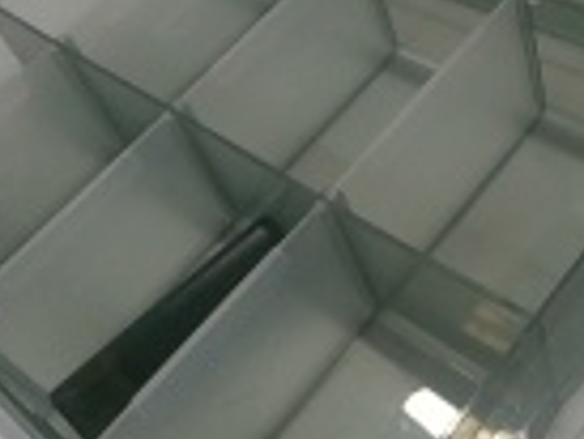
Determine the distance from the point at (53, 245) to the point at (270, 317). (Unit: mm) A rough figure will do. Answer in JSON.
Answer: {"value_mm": 52}
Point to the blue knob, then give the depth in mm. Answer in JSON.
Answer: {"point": null, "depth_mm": null}
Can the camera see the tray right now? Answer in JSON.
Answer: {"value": true}
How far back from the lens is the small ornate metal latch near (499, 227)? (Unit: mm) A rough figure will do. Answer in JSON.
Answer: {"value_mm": null}
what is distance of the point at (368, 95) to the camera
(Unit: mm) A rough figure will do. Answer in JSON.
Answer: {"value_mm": 247}
